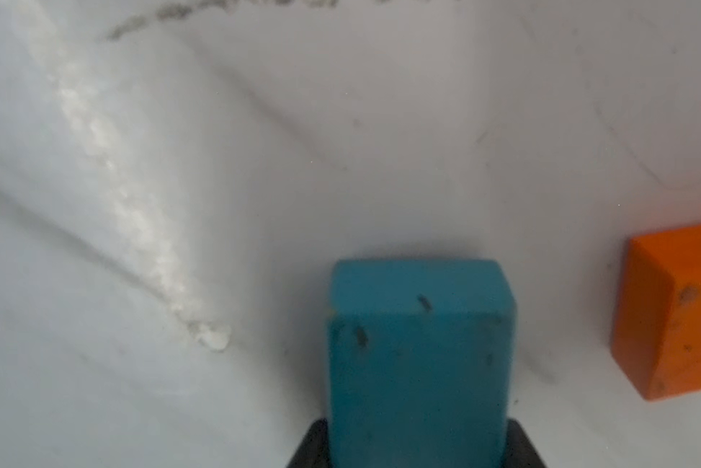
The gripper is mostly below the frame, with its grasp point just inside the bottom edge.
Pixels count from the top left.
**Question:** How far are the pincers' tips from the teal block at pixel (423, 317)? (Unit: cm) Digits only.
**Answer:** 3.8

